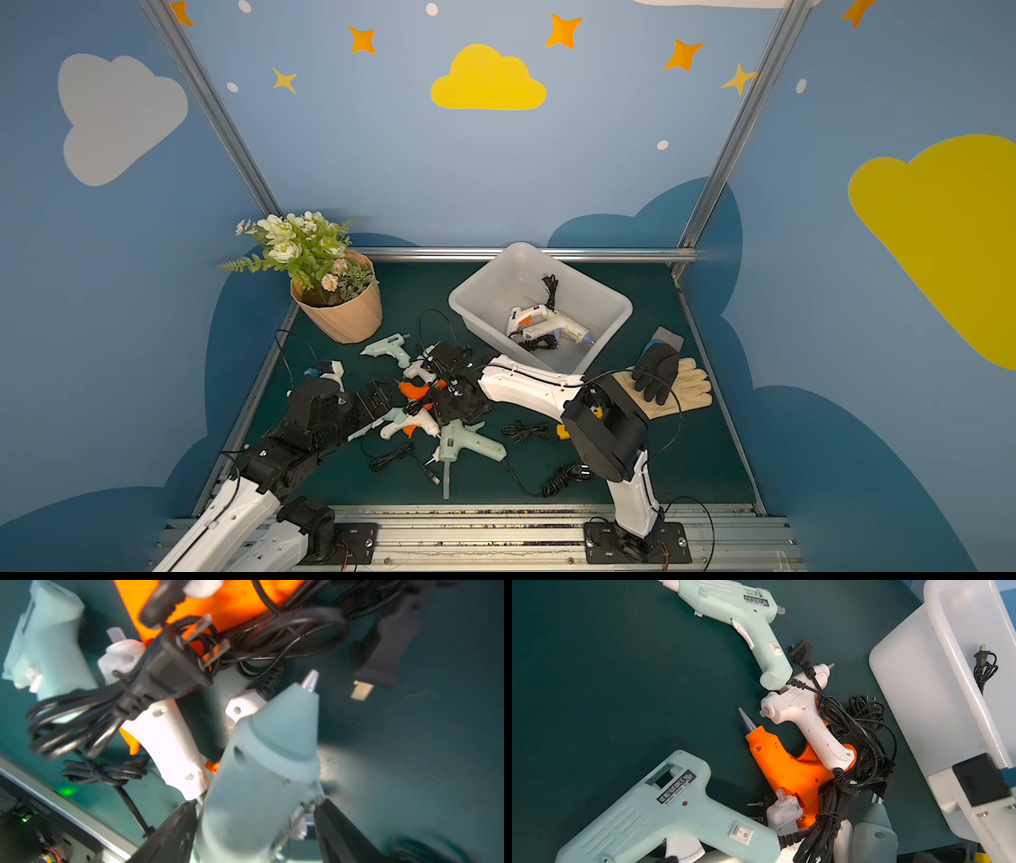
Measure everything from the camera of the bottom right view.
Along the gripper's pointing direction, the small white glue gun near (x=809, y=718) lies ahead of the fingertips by 14.9 cm.
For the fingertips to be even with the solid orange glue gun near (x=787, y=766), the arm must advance 11.9 cm.
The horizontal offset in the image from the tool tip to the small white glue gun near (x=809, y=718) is 1.1 cm right.
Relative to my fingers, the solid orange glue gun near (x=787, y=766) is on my left.
